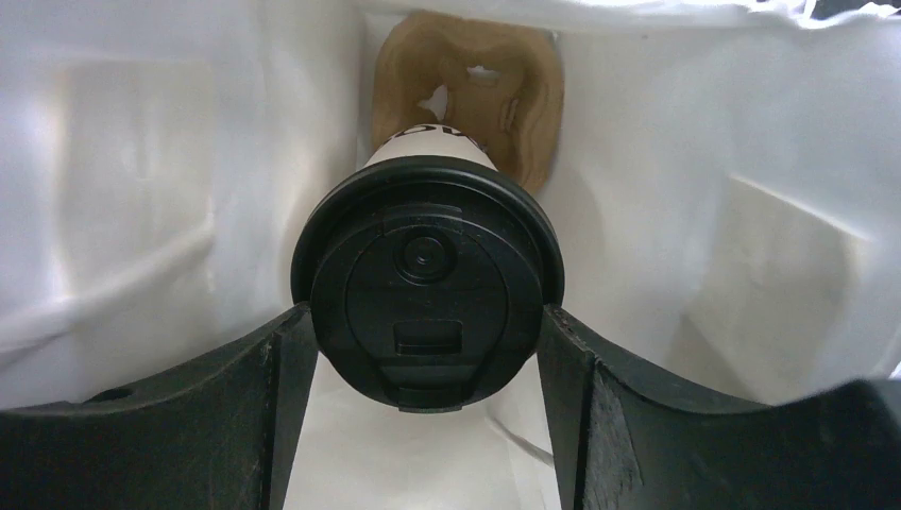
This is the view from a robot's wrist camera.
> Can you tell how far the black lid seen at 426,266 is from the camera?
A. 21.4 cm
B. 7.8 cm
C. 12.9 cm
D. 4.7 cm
C
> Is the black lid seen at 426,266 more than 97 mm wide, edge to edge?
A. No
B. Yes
A
